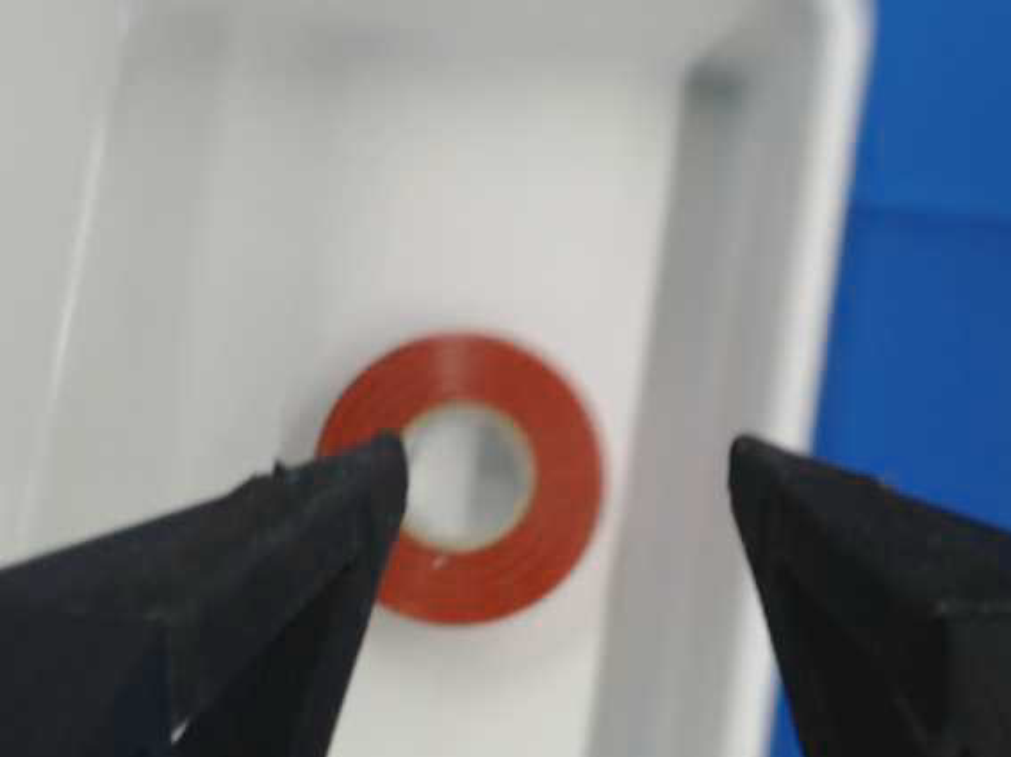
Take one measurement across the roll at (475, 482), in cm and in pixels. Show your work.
True span ≈ 7.5 cm
Endpoints: (414, 340), (529, 608)
Span in pixels = sqrt((529 - 414)^2 + (608 - 340)^2) = 292 px
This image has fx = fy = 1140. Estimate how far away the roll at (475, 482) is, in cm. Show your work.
Distance from the camera = focal length * true span / span in pixels = 1140 * 7.5 / 292 = 29.3 cm
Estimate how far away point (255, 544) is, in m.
0.11
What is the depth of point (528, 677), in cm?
30.3
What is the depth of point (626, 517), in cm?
30.5
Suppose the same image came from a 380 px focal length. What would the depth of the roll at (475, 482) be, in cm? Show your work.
Distance from the camera = focal length * true span / span in pixels = 380 * 7.5 / 292 = 9.8 cm
